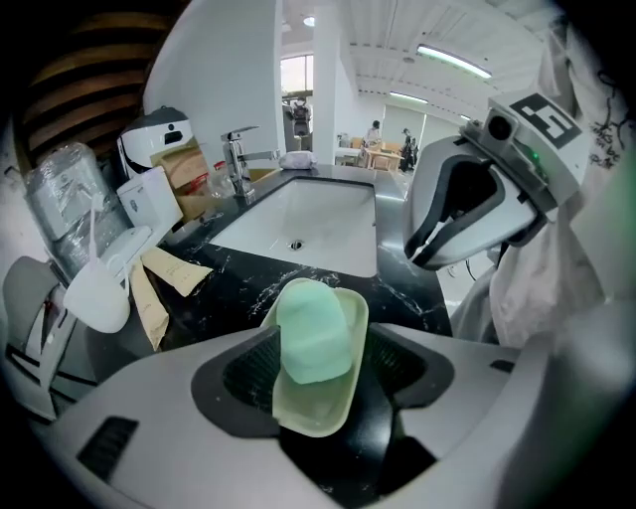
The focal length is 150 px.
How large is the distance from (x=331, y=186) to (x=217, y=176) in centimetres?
92.5

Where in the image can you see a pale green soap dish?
(315,411)

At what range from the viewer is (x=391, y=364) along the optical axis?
2.44 inches

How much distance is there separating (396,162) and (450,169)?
4.627 meters

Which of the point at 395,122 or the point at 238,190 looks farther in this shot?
the point at 395,122

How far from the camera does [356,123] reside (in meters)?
3.680

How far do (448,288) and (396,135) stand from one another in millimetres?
5016

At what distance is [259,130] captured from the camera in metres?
0.859

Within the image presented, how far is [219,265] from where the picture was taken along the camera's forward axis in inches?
7.65

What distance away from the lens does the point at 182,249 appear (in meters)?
0.219

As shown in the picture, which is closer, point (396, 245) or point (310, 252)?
point (396, 245)

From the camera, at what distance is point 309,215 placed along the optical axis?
522 mm

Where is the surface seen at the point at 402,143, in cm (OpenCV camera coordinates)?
(257.7, -353.8, 381.0)

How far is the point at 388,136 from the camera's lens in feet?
12.613

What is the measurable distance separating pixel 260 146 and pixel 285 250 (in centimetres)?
99.0

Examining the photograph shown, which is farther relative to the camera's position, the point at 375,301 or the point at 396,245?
the point at 396,245

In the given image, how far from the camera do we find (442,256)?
0.070 meters

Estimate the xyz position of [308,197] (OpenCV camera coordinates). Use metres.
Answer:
(-0.049, -0.214, 0.540)
